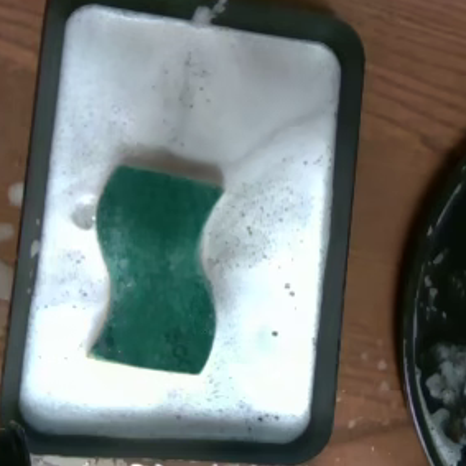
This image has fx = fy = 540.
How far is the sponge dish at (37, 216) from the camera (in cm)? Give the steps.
Physical span ≈ 19.7 cm
Opposite edges: (21, 207), (347, 240)
Span in the image = √((347 - 21)² + (240 - 207)²) = 328 px
Distance = focal length × physical span / span in the image = 540 × 19.7 / 328 = 32.4 cm
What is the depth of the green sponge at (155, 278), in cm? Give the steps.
Physical span ≈ 11.2 cm
Opposite edges: (151, 368), (161, 172)
Span in the image = √((161 - 151)² + (368 - 172)²) = 196 px
Distance = focal length × physical span / span in the image = 540 × 11.2 / 196 = 30.9 cm
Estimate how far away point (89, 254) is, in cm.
31.8
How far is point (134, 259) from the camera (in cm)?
30.6
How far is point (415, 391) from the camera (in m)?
0.35
